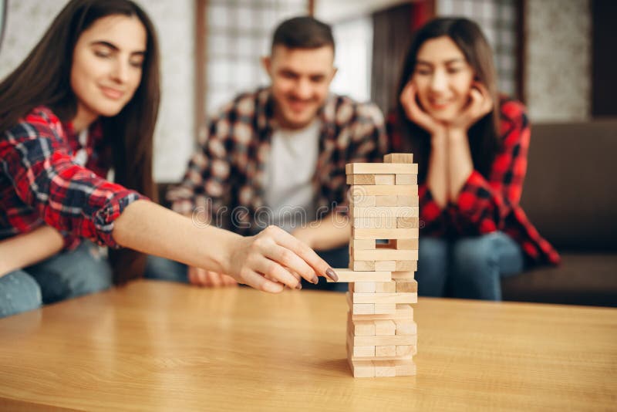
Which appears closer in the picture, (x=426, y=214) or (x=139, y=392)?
(x=139, y=392)

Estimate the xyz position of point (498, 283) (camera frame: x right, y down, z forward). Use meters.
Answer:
(0.58, 0.24, 1.52)

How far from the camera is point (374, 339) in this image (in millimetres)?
704

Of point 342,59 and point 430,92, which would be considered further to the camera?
point 342,59

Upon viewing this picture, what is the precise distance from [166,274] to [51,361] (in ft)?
3.03

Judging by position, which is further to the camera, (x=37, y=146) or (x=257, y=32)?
(x=257, y=32)

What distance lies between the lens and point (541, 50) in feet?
12.7

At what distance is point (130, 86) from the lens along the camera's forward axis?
128 cm

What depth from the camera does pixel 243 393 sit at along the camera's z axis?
66 cm

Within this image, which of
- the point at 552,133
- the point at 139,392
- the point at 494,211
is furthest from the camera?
the point at 552,133

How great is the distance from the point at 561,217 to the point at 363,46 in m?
5.63

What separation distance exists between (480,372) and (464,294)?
0.82 meters

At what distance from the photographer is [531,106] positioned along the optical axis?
387 centimetres

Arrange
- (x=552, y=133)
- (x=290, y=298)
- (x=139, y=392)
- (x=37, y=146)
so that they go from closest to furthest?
1. (x=139, y=392)
2. (x=37, y=146)
3. (x=290, y=298)
4. (x=552, y=133)

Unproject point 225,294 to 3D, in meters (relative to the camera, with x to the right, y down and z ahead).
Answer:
(-0.21, 0.22, 1.25)

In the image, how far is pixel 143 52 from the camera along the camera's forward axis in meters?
1.28

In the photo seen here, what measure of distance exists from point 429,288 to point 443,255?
4.3 inches

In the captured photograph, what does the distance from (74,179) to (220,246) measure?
1.16 feet

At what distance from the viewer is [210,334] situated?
3.01 feet

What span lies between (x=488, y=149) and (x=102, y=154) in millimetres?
1177

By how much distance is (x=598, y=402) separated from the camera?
63 cm

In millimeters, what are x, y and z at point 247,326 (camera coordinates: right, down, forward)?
(-118, 235, 968)

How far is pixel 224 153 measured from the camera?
1819mm
